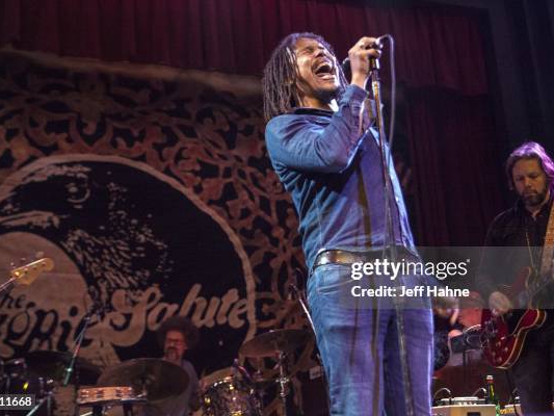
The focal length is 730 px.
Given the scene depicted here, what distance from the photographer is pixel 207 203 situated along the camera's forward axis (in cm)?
621

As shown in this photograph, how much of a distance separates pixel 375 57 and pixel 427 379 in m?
0.89

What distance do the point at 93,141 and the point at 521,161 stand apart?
3530 mm

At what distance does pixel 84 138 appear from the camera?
5959mm

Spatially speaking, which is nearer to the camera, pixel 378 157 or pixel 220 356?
pixel 378 157

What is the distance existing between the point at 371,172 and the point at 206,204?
423 centimetres

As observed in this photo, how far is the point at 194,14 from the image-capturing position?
20.1 feet

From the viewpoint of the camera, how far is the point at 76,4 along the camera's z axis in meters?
5.83

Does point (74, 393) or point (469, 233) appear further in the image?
point (469, 233)

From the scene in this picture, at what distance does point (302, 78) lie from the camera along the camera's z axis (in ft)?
7.46

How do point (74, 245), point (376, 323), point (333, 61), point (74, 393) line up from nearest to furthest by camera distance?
point (376, 323)
point (333, 61)
point (74, 393)
point (74, 245)

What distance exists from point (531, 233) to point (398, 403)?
82.6 inches

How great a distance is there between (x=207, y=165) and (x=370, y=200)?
4378 millimetres

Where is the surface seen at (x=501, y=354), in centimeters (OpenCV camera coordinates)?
(110, 72, 357)

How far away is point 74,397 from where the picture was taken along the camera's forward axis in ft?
15.6

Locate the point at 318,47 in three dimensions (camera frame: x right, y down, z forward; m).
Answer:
(0.13, -0.51, 2.32)

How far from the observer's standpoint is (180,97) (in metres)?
6.36

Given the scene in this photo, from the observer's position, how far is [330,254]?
1944mm

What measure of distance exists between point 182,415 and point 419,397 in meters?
3.89

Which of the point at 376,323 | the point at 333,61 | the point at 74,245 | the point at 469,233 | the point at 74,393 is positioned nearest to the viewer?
the point at 376,323

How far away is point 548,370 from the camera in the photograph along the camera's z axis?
337cm

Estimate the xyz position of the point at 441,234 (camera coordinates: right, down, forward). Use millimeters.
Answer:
(1517, 245, 6721)

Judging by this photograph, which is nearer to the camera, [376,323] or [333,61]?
[376,323]
